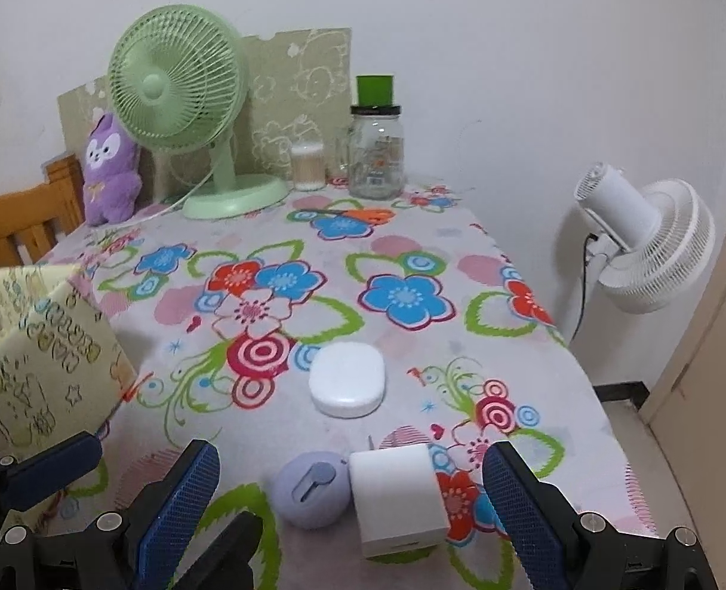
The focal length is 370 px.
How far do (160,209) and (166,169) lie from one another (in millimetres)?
108

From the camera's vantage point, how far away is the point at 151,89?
0.35 metres

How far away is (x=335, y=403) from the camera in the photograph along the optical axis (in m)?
0.20

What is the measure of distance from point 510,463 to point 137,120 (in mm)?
533

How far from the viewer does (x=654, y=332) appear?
34.95 inches

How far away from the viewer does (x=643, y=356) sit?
94.5cm

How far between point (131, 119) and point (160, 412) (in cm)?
41.0

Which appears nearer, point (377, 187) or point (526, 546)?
point (526, 546)

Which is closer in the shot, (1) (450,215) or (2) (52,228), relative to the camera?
(1) (450,215)

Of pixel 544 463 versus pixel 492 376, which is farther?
pixel 492 376

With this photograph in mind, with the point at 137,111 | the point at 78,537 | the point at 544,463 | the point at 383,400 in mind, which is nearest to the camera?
the point at 78,537

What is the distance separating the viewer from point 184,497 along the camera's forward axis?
7.7cm

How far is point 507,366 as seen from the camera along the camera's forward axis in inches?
9.48

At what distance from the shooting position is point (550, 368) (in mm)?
237

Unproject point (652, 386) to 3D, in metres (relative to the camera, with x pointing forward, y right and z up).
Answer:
(1.000, 1.061, -0.285)

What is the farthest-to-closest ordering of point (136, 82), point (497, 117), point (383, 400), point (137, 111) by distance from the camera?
point (497, 117) > point (137, 111) > point (136, 82) > point (383, 400)

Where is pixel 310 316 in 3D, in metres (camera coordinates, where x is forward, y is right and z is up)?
(0.290, -0.041, -0.017)

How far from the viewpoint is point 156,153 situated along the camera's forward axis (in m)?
0.59

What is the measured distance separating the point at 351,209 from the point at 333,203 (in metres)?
0.04

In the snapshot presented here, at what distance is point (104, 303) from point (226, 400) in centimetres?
21.2

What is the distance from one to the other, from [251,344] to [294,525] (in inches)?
5.70

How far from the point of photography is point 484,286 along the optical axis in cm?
32.8

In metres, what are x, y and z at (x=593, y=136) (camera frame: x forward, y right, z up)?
(0.594, 0.466, 0.341)
